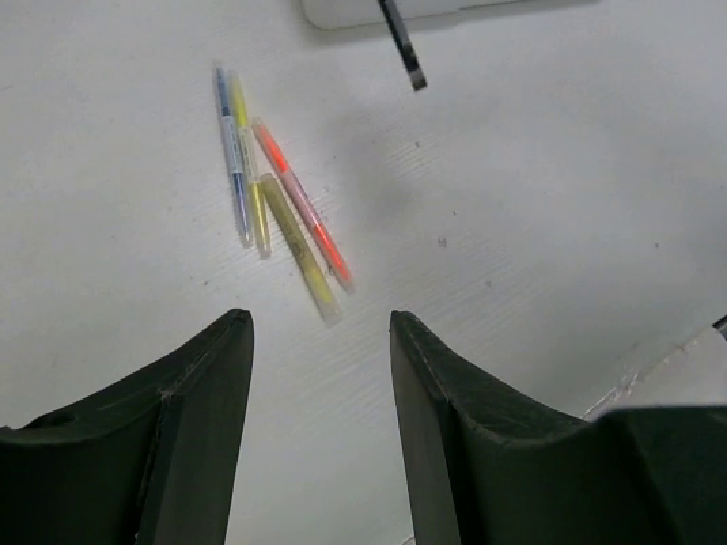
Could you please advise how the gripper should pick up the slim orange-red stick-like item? Close the fingers gently across its narrow width near the middle, taking care not to disturb the items lying beside it.
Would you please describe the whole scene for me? A pale, slightly marked surface is seen from above, with a small group of slender pen-like items in blue, yellow and orange-red lying close together. Two dark gripper fingers come in from the bottom, and part of a white object and a dark strip are visible at the top.
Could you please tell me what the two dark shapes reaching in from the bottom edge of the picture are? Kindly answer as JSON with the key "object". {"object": "gripper fingers"}
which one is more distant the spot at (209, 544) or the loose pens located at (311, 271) The loose pens located at (311, 271)
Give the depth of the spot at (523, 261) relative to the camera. Roughly 40.8 cm
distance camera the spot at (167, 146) Roughly 38.3 cm
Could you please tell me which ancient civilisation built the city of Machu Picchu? Machu Picchu was built by the Inca civilisation in the fifteenth century.
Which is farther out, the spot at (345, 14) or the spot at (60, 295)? The spot at (345, 14)
